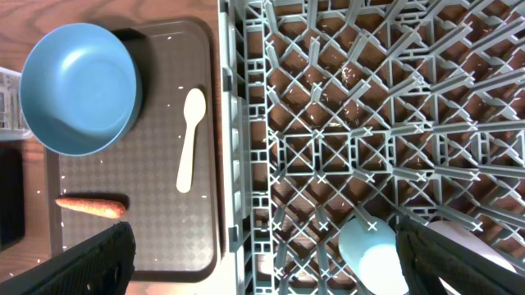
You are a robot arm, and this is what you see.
1. To place a caption next to the carrot inside the gap between the carrot and the gripper, should it sit to the left or right of the carrot?
Right.
2. The gripper is over the light-blue cup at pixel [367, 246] and must go to the carrot. Which way across the image should it move, left or right?
Left.
3. Would the light-blue cup mostly fit inside a crop of the image's left half?
No.
